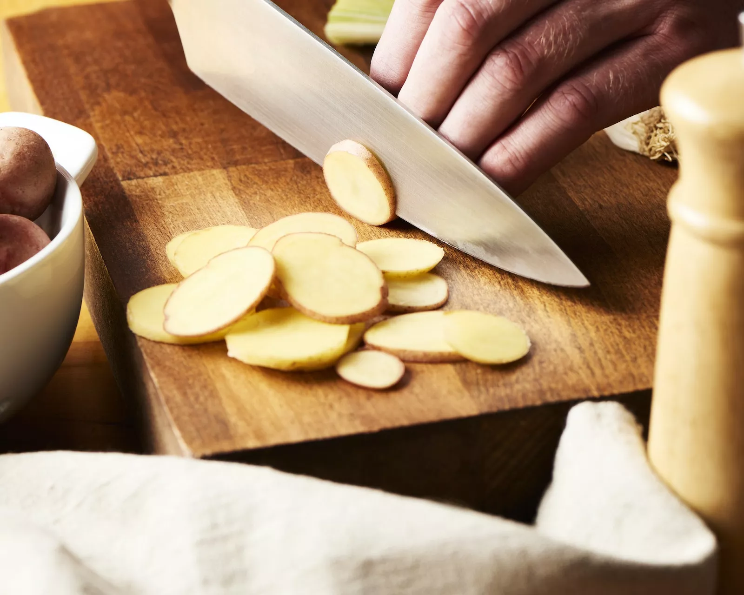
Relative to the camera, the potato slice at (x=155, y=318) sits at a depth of 56.9 cm.
